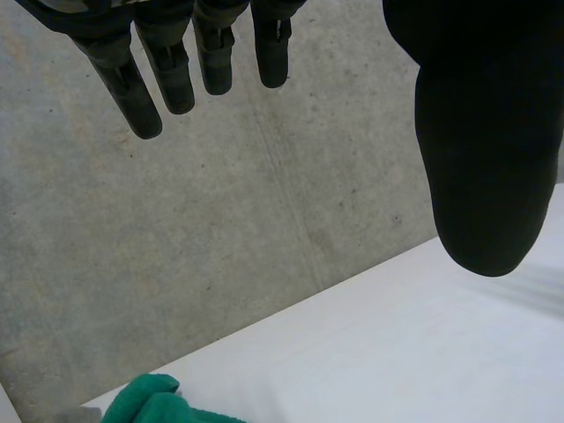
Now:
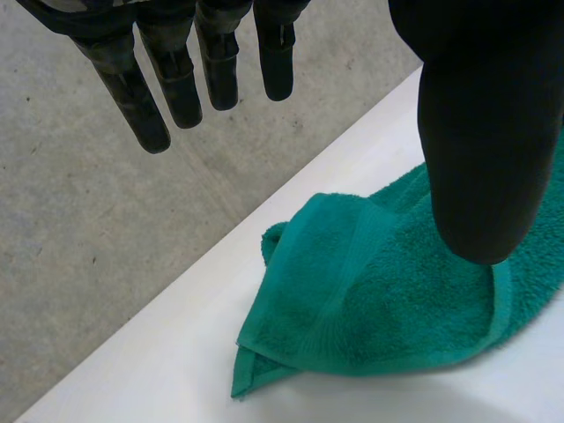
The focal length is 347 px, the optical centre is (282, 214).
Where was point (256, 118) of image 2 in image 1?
[362, 208]
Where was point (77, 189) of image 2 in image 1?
[213, 234]
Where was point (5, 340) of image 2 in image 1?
[139, 326]
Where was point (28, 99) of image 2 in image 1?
[203, 165]
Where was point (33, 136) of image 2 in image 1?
[197, 191]
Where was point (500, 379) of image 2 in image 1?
out of view
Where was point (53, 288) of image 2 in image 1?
[177, 300]
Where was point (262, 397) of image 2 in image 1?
out of view
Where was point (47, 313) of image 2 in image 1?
[168, 316]
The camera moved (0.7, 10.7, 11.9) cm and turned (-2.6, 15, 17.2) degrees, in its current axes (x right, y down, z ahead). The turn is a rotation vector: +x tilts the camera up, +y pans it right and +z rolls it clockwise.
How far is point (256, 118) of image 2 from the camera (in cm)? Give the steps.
Same point in image 1: (362, 208)
Lens distortion: small
Corrected for the turn = (362, 208) rotated by (2.6, -15, -17.2) degrees = (264, 183)
Disparity in y = 183 - 118 = 65 px
Pixels from centre = 183 - 214 = -31 px
Depth = (focal length · move down - pixels from centre · move ahead) / disparity = (347 · 10.7 - (-31) · 11.9) / 65 = (3712.9 - (-368.9)) / 65 = 4081.8 / 65 = 62.8 cm
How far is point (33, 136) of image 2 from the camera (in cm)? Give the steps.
Same point in image 1: (197, 191)
Lens distortion: small
Corrected for the turn = (197, 191) rotated by (2.6, -15, -17.2) degrees = (87, 216)
Disparity in y = 216 - 136 = 80 px
Pixels from centre = 216 - 214 = 2 px
Depth = (focal length · move down - pixels from centre · move ahead) / disparity = (347 · 10.7 - 2 · 11.9) / 80 = (3712.9 - 23.8) / 80 = 3689.1 / 80 = 46.1 cm
